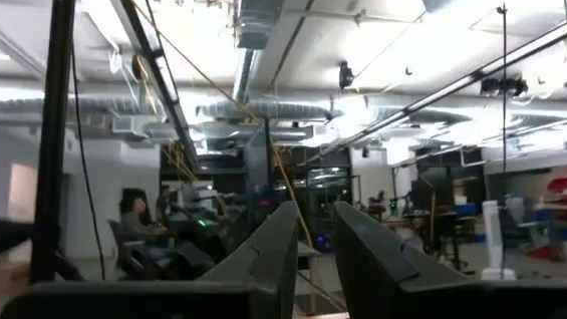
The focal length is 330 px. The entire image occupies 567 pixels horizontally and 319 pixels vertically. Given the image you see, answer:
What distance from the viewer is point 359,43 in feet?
11.57

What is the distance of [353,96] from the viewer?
15.256 feet

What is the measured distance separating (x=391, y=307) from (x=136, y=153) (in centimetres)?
555.1

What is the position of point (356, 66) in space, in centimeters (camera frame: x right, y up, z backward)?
(90.8, 114.8, -399.0)

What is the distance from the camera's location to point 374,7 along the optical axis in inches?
116.40

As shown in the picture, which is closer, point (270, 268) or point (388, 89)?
point (270, 268)

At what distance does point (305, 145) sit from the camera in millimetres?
5556

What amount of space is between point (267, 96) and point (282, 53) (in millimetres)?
865

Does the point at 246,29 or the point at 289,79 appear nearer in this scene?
the point at 246,29

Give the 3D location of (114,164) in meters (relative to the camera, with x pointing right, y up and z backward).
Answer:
(-2.594, -0.068, -5.017)

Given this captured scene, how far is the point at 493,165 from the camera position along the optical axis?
5207mm

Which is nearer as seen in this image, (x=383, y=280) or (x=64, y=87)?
(x=383, y=280)

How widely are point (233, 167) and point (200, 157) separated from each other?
21.69 inches

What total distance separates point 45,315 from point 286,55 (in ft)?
12.80

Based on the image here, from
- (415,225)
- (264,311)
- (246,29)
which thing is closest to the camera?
(264,311)

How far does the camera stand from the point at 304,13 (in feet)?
9.84

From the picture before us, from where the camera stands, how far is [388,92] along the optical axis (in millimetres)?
4633

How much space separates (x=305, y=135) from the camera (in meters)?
5.37

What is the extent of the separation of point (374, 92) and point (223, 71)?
2169 mm

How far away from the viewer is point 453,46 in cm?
353.8

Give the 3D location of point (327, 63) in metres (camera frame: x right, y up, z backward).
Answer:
(0.539, 1.165, -3.929)

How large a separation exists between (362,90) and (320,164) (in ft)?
4.76

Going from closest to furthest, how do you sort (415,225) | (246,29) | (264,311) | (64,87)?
(264,311) < (64,87) < (246,29) < (415,225)
